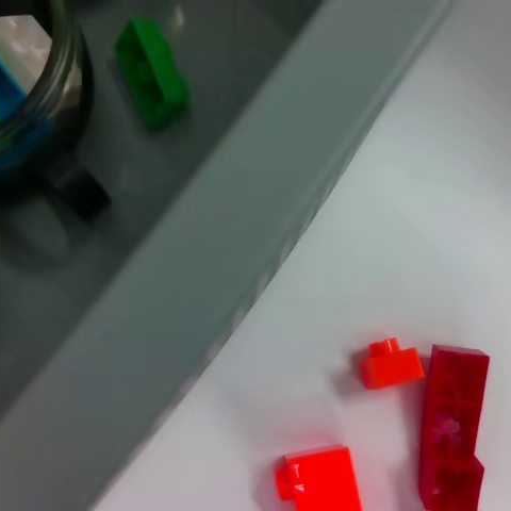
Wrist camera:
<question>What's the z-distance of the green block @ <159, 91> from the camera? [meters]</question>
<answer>It's roughly 0.214 m from the lens.</answer>
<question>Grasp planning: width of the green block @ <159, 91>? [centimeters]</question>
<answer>Close to 1.8 cm.</answer>
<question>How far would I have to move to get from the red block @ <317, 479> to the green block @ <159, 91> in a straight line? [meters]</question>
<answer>~0.132 m</answer>
